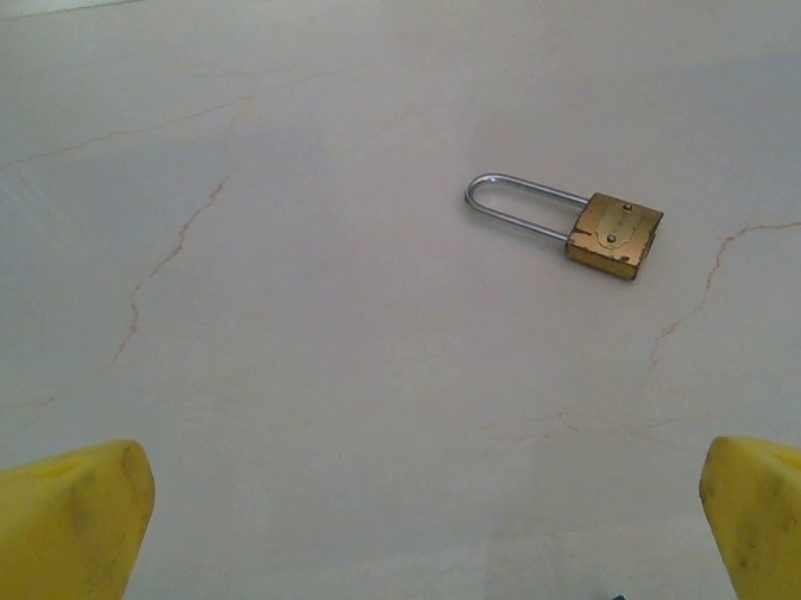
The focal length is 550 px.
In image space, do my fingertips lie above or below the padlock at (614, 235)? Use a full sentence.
The fingertips appear below the padlock at (614, 235) in the image.
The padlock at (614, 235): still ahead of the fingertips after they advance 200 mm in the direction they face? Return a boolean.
False
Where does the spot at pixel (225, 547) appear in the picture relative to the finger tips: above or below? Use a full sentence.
In the picture, the spot at pixel (225, 547) is below the finger tips.
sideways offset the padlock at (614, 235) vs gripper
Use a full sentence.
In the left-right direction, the padlock at (614, 235) is displaced from the claw by 6.7 cm to the right.
